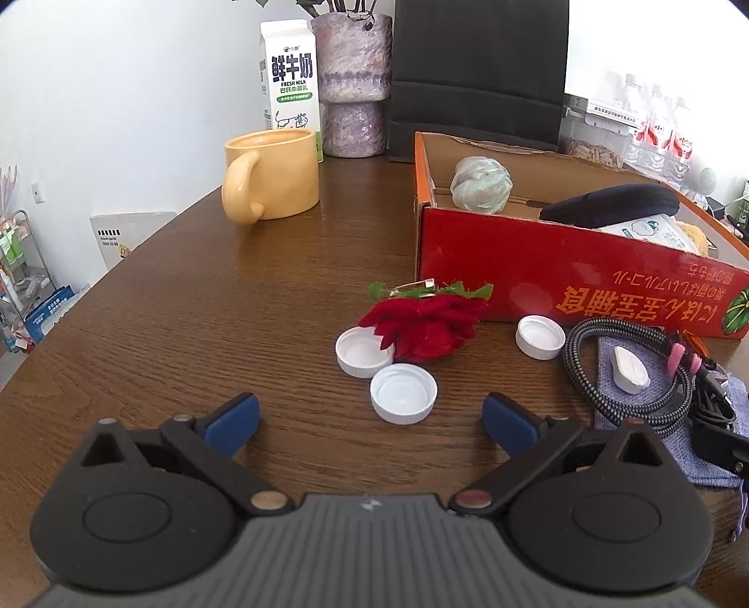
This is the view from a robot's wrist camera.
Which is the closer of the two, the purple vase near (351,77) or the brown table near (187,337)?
the brown table
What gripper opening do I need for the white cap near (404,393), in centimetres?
roughly 3.0 centimetres
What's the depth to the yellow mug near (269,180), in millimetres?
roughly 297 millimetres
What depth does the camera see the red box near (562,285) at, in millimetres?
roughly 180 millimetres
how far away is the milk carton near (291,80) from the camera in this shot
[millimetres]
roughly 398 millimetres
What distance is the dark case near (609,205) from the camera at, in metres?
roughly 0.219 metres
